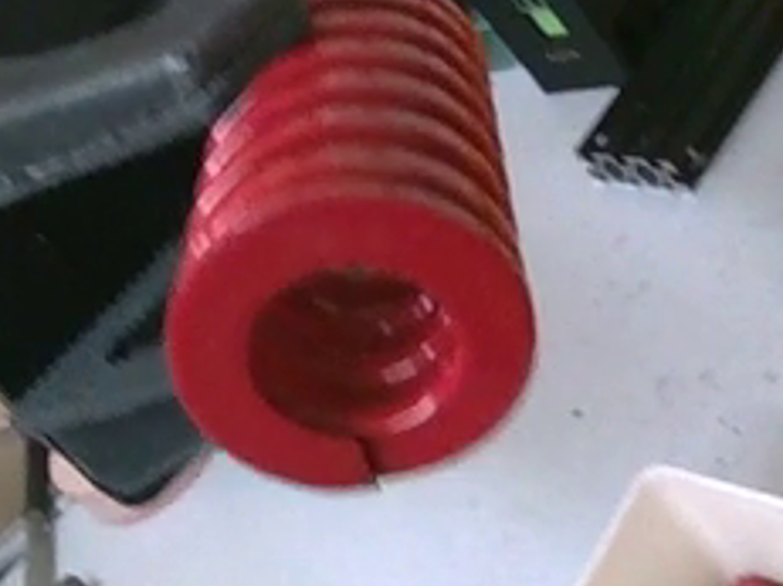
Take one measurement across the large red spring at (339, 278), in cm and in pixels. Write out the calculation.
True size ≈ 4.0 cm
Opposite edges: (296, 48), (377, 474)
Size in the image = √((377 - 296)² + (474 - 48)²) = 434 px
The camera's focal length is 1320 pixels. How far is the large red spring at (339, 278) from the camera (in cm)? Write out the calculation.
Depth = focal length × true size / size in the image = 1320 × 4.0 / 434 = 12.2 cm
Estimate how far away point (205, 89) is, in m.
0.13
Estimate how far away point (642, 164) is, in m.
0.57
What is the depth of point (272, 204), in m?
0.10
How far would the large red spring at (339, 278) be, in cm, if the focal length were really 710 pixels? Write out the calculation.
Depth = focal length × true size / size in the image = 710 × 4.0 / 434 = 6.5 cm
